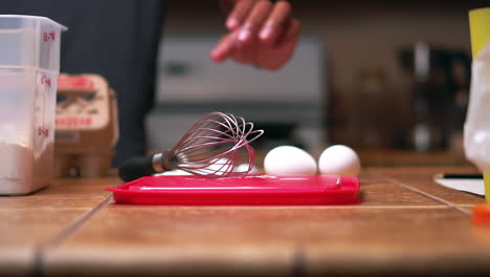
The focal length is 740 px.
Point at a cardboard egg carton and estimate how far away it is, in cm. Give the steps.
Position in the image: (85, 126)
Endpoints: (83, 176), (86, 75)
Apparent size = sqrt((86 - 83)^2 + (176 - 75)^2) = 101 px
True size ≈ 11.9 cm
Depth = focal length * true size / apparent size = 740 * 11.9 / 101 = 87.2 cm
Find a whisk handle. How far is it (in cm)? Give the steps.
Position in the image: (140, 167)
Endpoints: (118, 172), (160, 160)
Apparent size = sqrt((160 - 118)^2 + (172 - 160)^2) = 44 px
True size ≈ 4.4 cm
Depth = focal length * true size / apparent size = 740 * 4.4 / 44 = 74.0 cm
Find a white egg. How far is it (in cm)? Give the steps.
Position in the image: (289, 162)
Endpoints: (264, 160), (315, 164)
Apparent size = sqrt((315 - 264)^2 + (164 - 160)^2) = 51 px
True size ≈ 5.1 cm
Depth = focal length * true size / apparent size = 740 * 5.1 / 51 = 74.0 cm
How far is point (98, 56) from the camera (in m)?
1.09
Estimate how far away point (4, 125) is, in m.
0.65
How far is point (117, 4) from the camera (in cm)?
111.3
